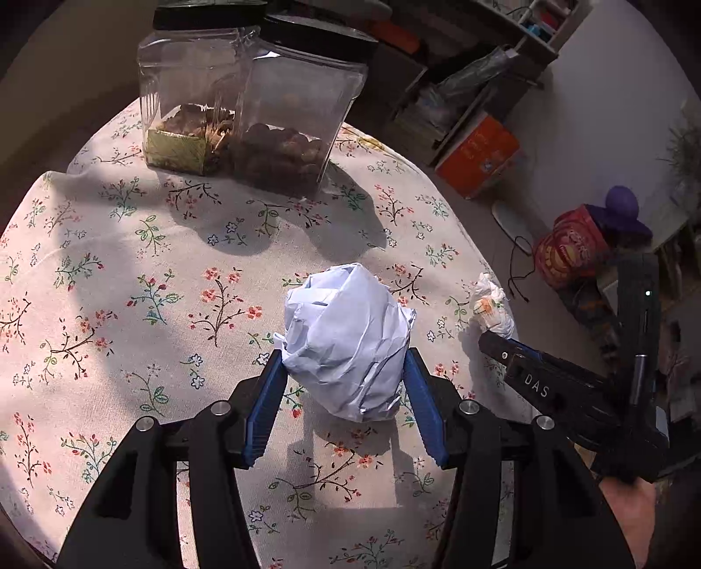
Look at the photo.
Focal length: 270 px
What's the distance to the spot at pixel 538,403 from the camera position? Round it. Approx. 10 cm
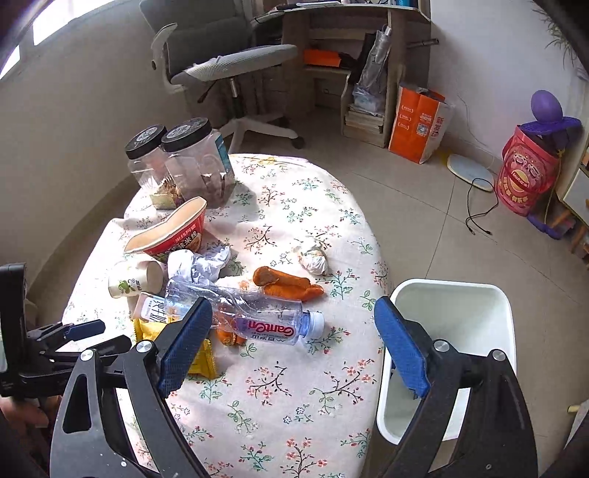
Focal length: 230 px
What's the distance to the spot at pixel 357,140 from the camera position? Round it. Approx. 104 cm
